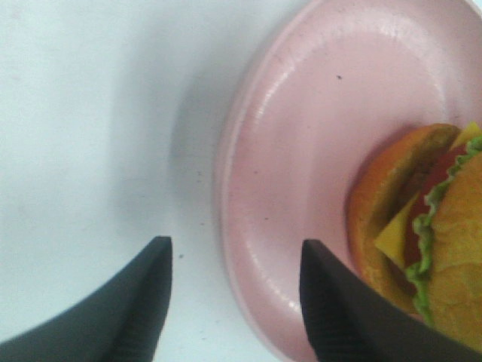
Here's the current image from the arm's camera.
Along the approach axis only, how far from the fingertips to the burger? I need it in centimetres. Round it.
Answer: 6 centimeters.
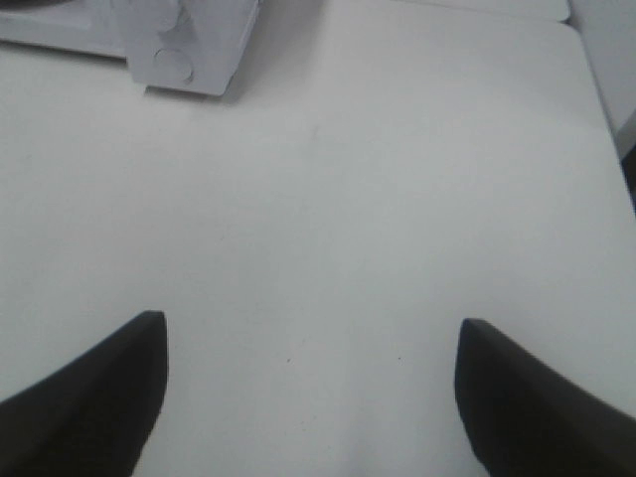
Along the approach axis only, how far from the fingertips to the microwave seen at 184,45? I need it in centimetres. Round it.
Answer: 38 centimeters.
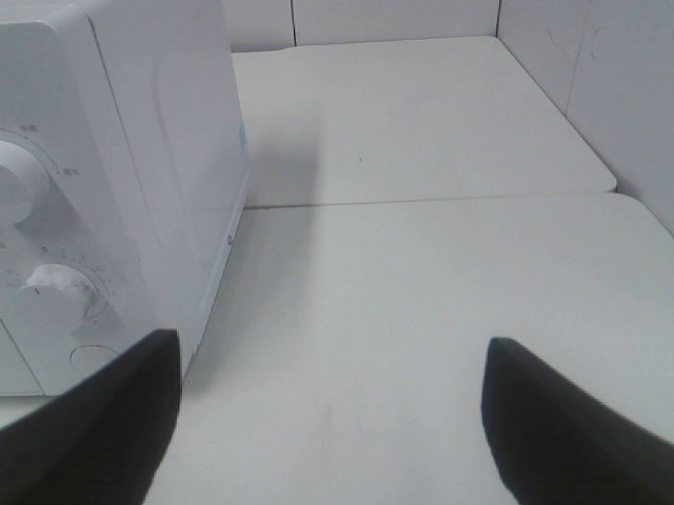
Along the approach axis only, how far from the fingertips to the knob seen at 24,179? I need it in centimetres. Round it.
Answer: 14 centimeters.
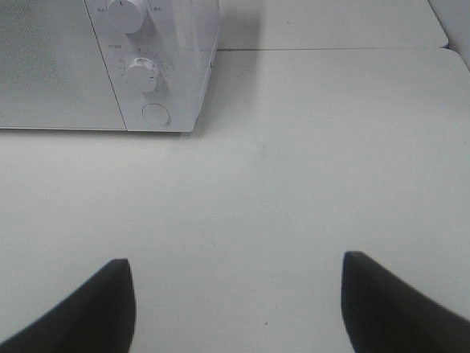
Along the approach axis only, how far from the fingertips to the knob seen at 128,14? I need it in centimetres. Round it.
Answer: 34 centimeters.
